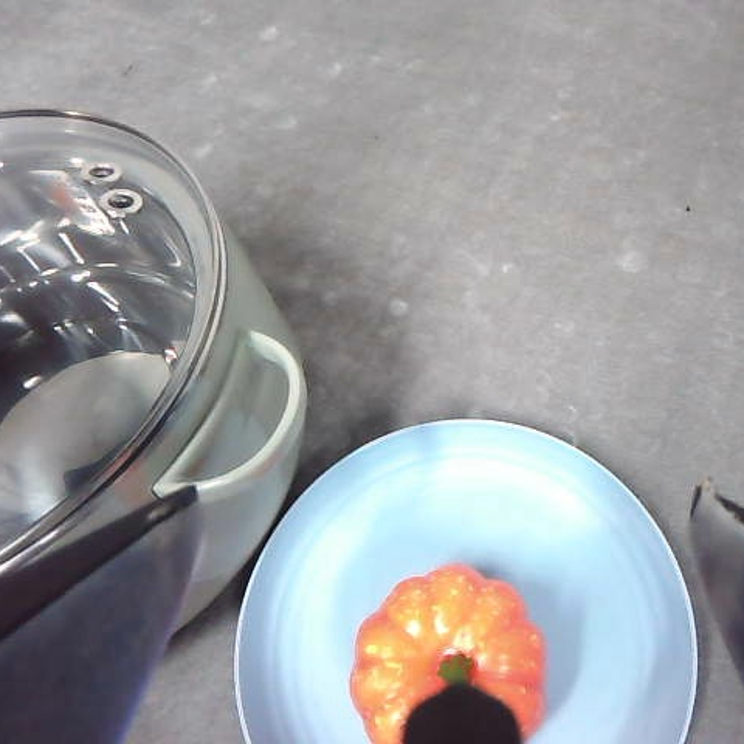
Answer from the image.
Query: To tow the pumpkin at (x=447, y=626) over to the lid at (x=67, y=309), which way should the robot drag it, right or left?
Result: left
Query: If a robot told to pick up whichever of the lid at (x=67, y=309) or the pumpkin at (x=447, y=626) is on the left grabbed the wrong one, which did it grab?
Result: the pumpkin
